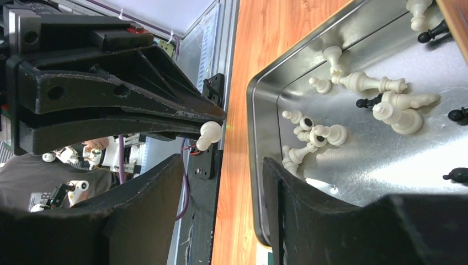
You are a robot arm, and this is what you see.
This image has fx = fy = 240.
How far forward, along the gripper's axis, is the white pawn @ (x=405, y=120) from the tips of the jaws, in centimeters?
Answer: 3.5 cm
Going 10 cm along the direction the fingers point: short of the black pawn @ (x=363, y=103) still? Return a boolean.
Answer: false
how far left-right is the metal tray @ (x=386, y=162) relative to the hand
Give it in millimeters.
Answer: right: 131 mm
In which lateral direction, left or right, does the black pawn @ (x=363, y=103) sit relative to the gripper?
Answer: right
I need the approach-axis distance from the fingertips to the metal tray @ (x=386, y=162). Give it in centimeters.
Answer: 2.1 cm
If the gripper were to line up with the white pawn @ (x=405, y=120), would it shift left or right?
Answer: right
